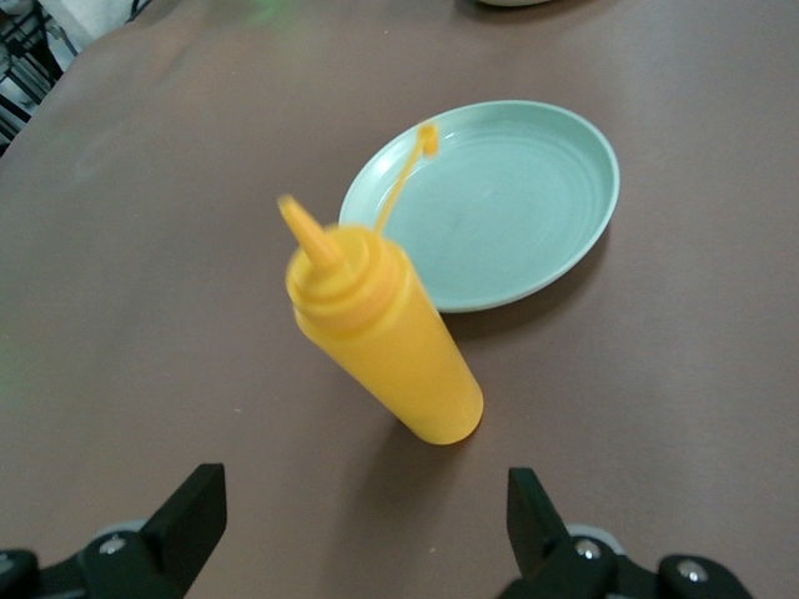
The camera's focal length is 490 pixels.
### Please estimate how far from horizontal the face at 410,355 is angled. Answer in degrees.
89

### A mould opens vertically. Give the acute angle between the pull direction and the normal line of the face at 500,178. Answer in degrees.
2

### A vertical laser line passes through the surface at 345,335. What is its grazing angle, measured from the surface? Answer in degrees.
10

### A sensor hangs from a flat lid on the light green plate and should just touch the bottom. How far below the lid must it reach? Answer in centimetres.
2.2

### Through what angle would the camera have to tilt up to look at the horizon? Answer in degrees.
51

